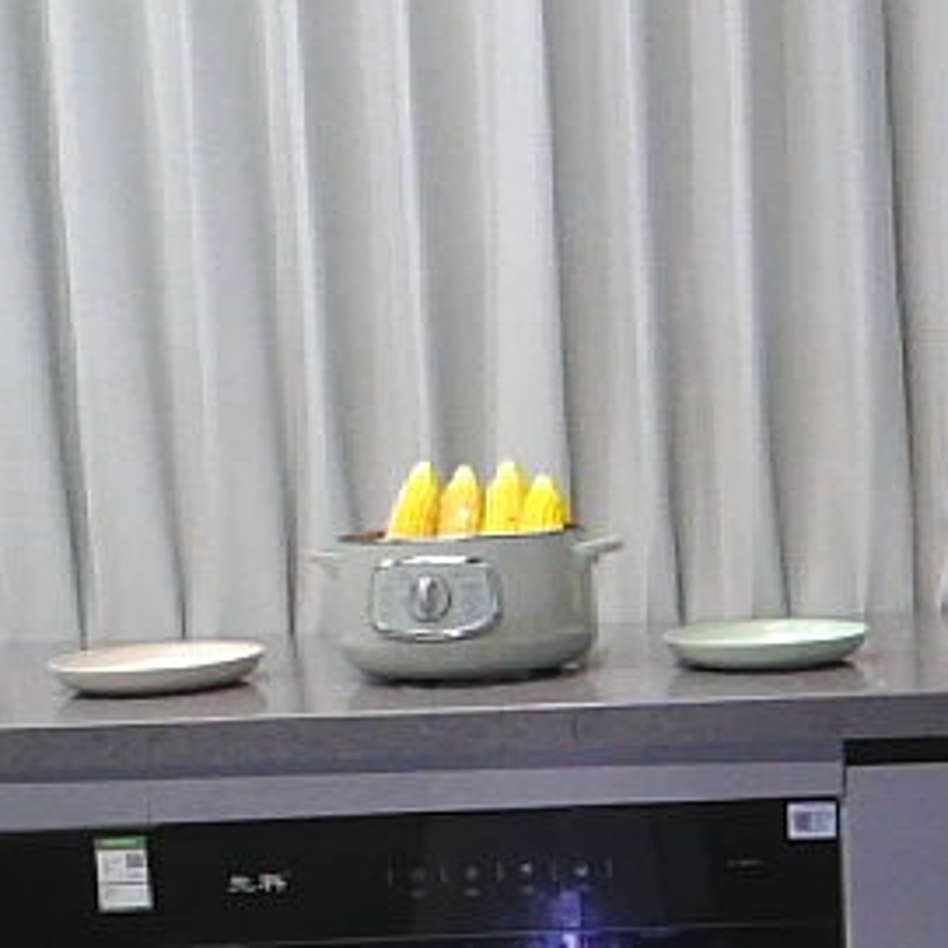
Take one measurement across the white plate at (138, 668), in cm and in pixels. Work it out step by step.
Real size ≈ 17.6 cm
Endpoints: (58, 675), (256, 660)
Size in the image = √((256 - 58)² + (675 - 660)²) = 199 px
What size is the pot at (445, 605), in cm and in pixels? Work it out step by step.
Real size ≈ 23.7 cm
Endpoints: (334, 608), (593, 603)
Size in the image = √((593 - 334)² + (608 - 603)²) = 259 px
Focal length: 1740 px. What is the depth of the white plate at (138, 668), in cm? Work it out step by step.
Distance from the camera = focal length · real size / size in the image = 1740 · 17.6 / 199 = 153.9 cm
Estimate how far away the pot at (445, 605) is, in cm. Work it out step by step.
Distance from the camera = focal length · real size / size in the image = 1740 · 23.7 / 259 = 159.2 cm
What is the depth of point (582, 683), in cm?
157.2
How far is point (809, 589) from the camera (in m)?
2.10
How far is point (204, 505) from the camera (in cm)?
207.4
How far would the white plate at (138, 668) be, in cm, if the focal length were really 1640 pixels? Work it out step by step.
Distance from the camera = focal length · real size / size in the image = 1640 · 17.6 / 199 = 145.0 cm
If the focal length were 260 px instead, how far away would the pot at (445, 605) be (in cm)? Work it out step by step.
Distance from the camera = focal length · real size / size in the image = 260 · 23.7 / 259 = 23.8 cm
